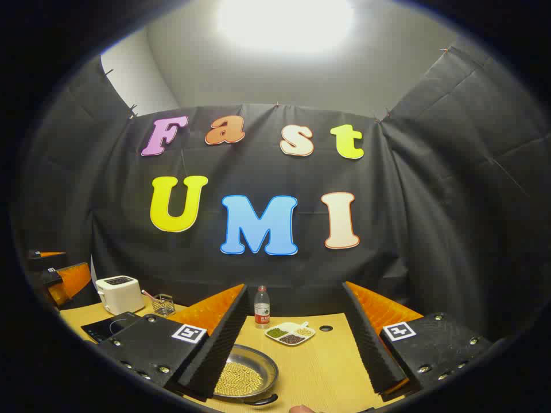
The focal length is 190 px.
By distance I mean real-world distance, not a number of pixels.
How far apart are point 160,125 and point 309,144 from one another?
996 mm

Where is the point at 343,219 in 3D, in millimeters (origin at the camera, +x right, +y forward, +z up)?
(319, 822, -71)

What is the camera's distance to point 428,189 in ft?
1.996

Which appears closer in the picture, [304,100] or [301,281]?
[301,281]

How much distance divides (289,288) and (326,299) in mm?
184

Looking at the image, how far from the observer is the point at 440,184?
20.88 inches

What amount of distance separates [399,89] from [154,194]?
9.352 feet

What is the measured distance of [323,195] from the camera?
0.865 metres

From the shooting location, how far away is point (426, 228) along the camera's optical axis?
57.4cm

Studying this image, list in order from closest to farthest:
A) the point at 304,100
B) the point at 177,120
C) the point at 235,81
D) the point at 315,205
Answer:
the point at 315,205 → the point at 177,120 → the point at 235,81 → the point at 304,100

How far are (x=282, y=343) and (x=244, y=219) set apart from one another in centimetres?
61.1

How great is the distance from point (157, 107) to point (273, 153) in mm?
2165

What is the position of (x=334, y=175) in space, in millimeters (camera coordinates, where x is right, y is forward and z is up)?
(301, 904, 185)

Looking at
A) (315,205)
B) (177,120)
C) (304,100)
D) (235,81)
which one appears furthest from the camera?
(304,100)

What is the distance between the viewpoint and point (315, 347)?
0.433 m

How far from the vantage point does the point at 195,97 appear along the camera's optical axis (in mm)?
1967

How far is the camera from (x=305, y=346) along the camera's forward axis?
44.6 cm

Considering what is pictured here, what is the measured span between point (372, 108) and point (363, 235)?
2.319 meters

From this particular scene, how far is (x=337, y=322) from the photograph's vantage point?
1.982 feet

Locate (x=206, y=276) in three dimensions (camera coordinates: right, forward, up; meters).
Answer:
(-0.330, 0.769, -0.369)

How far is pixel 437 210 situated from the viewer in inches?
21.38

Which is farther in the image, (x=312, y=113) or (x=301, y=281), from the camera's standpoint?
(x=312, y=113)

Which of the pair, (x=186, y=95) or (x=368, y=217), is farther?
(x=186, y=95)
